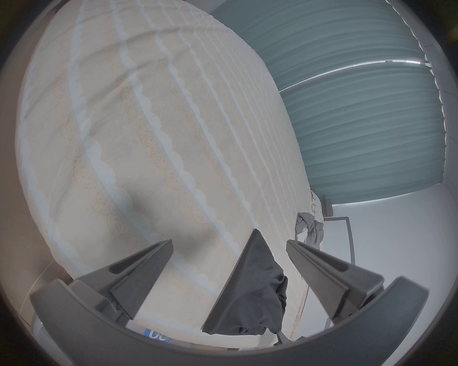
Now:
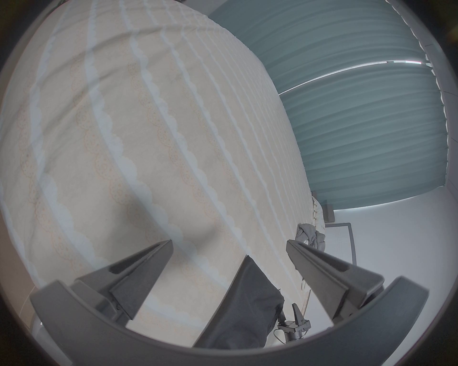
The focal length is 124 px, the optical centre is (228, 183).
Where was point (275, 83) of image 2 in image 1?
[276, 80]
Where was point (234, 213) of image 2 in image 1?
[244, 189]
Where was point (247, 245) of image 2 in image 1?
[254, 220]
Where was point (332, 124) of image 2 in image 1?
[330, 121]
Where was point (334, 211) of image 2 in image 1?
[332, 205]
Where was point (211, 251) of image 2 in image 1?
[227, 219]
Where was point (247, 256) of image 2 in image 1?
[255, 230]
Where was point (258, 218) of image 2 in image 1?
[263, 198]
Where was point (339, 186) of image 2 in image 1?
[337, 181]
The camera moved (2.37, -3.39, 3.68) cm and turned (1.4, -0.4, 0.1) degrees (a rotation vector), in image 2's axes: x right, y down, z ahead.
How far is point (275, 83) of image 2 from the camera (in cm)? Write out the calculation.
Match in image 1: (276, 80)
Lens distortion: too large to triangulate
Depth by eye ≈ 110.4 cm
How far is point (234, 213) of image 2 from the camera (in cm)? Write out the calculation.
Match in image 1: (244, 189)
Lens distortion: small
Without the rotation = (244, 189) rotated by (-1.4, 0.4, -0.1) degrees = (245, 192)
Disparity in y = 192 - 213 = -21 px
Pixels from centre = 192 - 183 = 9 px
Depth = (focal length * move down - pixels from centre * move ahead) / disparity = (124 * (-3.39) - 9 * 3.68) / (-21) = (-420.36 - 33.12) / (-21) = -453.48 / (-21) = 21.6 cm
